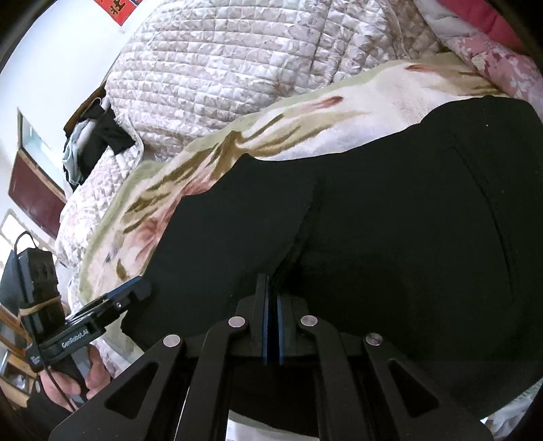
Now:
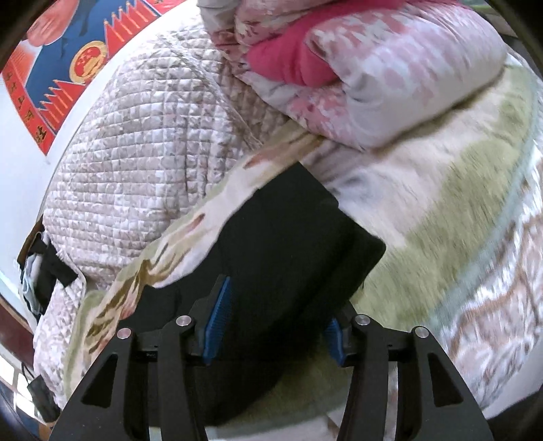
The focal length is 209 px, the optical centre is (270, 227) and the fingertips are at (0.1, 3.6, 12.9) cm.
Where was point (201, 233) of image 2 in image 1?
[350, 114]
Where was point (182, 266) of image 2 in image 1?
[315, 143]
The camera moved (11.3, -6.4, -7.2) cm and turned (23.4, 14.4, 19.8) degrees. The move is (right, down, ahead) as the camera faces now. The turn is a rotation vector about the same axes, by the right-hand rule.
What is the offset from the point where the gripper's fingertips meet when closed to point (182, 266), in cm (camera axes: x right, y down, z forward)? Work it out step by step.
Same point in image 1: (315, 143)
Lens distortion: too large to triangulate
Depth ≈ 30.6 cm
Right of the camera ≈ -13.8 cm
Down from the camera ≈ 6.2 cm
Offset = (right, down, depth) − fingertips = (-13.8, 6.2, 30.6) − (0.1, 3.6, 12.9) = (-13.9, 2.6, 17.7) cm
Between the fingers? no
